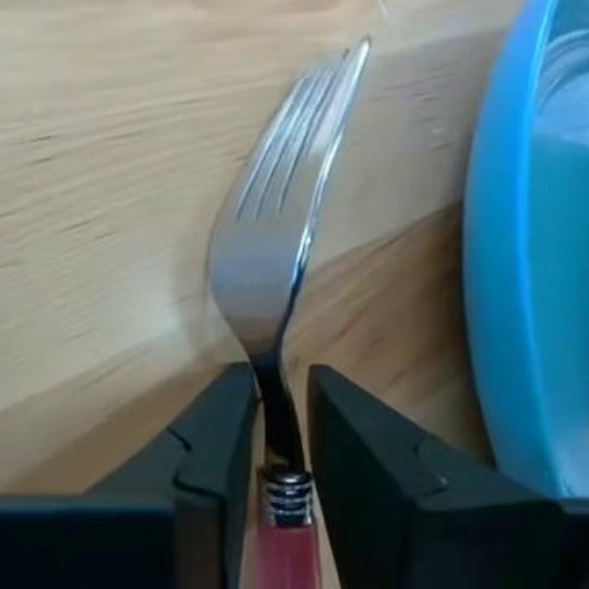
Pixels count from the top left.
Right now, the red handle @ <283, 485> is 0.018 meters from the gripper tips.
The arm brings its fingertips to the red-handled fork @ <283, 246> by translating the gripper 0.001 meters left, 0.029 meters up and 0.009 meters forward.
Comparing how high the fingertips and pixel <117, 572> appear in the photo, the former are higher.
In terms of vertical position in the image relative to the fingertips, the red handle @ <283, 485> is further down.
